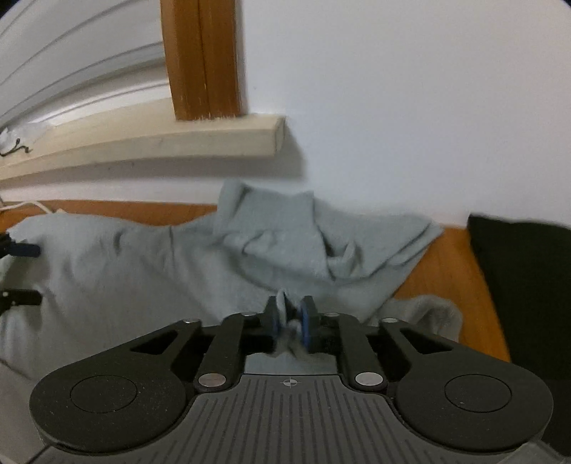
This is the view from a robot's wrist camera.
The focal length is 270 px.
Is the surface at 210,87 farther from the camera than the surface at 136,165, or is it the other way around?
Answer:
The surface at 136,165
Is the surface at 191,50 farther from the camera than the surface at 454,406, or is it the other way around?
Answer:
The surface at 191,50
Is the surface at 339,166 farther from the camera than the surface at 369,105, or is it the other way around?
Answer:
The surface at 339,166
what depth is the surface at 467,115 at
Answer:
199 mm
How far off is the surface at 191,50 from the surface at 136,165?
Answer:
166 mm
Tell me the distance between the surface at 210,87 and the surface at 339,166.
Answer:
148 mm
